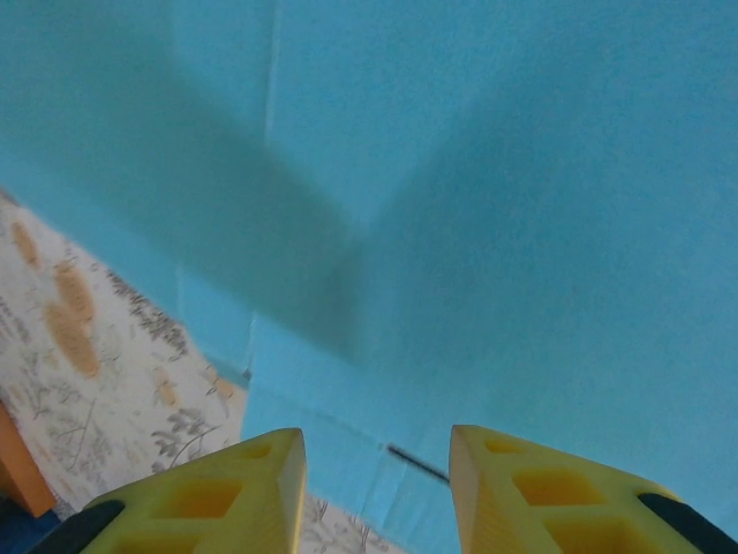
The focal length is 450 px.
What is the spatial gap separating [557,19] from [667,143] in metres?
0.026

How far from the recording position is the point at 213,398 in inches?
7.38

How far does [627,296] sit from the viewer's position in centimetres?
7.7

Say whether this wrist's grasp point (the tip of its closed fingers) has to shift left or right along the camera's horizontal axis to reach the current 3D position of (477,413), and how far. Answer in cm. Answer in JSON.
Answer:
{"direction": "right", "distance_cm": 2.3}

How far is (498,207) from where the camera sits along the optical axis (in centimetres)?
7.9

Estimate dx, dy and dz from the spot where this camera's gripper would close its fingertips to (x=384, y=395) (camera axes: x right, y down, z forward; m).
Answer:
(0.002, -0.006, 0.018)

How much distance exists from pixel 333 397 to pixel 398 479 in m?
0.030

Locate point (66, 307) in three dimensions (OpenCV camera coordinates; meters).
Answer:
(-0.157, 0.016, 0.228)

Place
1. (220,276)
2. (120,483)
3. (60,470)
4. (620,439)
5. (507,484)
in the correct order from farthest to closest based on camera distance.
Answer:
(60,470)
(120,483)
(220,276)
(620,439)
(507,484)

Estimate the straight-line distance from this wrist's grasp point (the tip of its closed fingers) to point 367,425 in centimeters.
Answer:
2.6

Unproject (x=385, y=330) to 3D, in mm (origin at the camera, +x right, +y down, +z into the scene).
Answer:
(3, 12, 102)

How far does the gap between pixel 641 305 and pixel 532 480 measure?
0.035m

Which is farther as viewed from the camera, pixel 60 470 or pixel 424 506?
pixel 60 470

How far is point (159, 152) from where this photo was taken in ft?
0.385

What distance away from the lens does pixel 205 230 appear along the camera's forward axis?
11.8cm

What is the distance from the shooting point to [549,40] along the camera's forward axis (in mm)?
68

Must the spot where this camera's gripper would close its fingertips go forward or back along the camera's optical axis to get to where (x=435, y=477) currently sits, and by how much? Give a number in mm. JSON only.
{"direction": "forward", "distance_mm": 24}

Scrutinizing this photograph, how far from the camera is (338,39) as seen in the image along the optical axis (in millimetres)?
81

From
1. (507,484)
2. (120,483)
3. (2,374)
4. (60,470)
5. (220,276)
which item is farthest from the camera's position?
(60,470)

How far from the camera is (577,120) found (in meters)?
0.069

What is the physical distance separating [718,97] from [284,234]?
0.082m

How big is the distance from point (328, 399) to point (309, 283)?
0.116 ft

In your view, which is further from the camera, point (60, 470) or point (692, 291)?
point (60, 470)

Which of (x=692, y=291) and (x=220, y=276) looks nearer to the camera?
(x=692, y=291)

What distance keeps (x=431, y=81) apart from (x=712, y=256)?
0.177 feet

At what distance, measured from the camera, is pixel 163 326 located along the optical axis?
184 mm

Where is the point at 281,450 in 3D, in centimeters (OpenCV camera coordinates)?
(-1.6, 3.1, 7.9)
